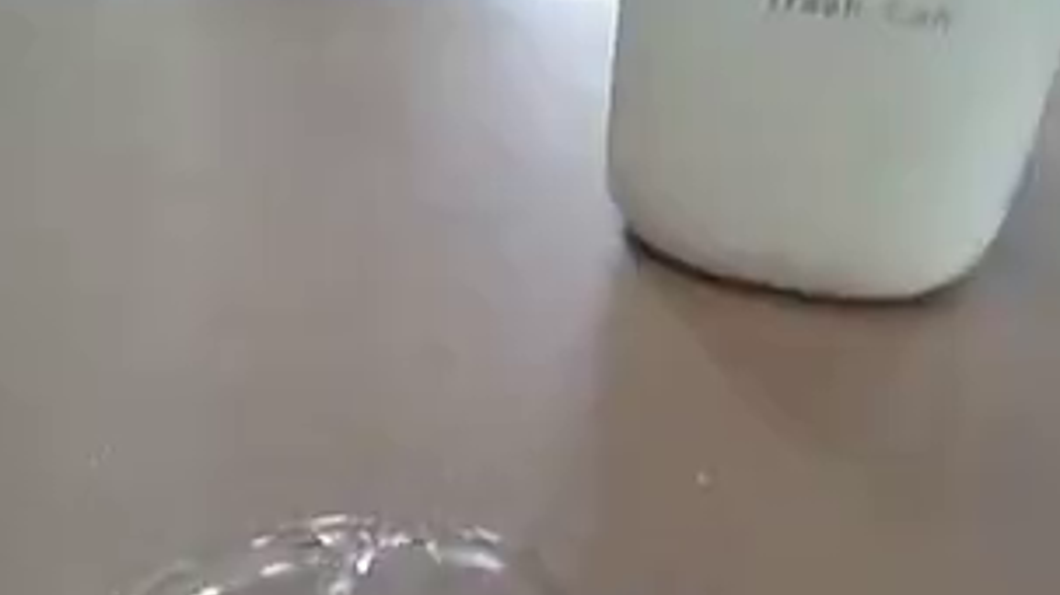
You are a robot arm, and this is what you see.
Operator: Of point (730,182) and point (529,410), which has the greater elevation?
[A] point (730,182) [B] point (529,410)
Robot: A
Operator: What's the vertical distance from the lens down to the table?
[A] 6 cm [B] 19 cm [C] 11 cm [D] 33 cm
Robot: B
